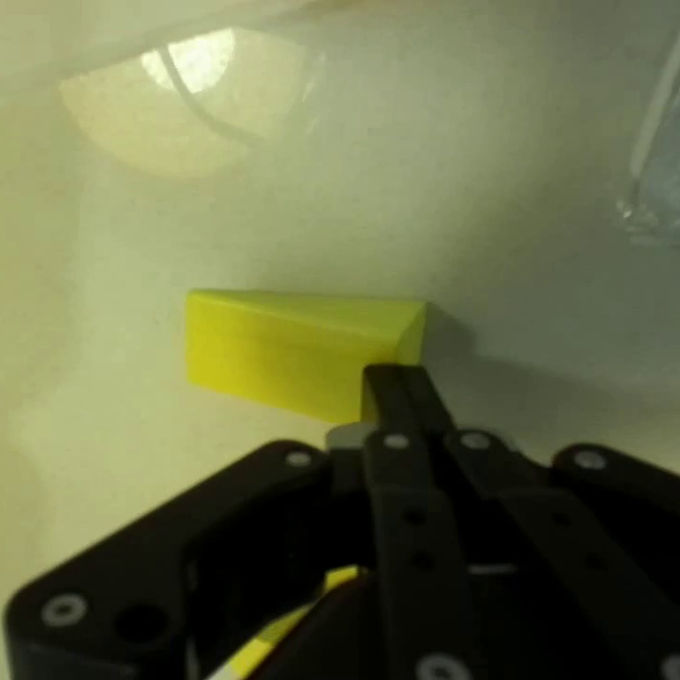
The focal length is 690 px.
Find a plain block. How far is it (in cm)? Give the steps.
Location: (272, 353)
Edges: (184, 350), (405, 364)
Size in pixels = sqrt((405 - 184)^2 + (364 - 350)^2) = 221 px
True size: about 6.0 cm
Distance from the camera = focal length * true size / size in pixels = 690 * 6.0 / 221 = 18.7 cm
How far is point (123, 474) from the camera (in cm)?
21.9
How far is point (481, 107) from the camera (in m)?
0.163
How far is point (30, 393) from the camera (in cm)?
20.7
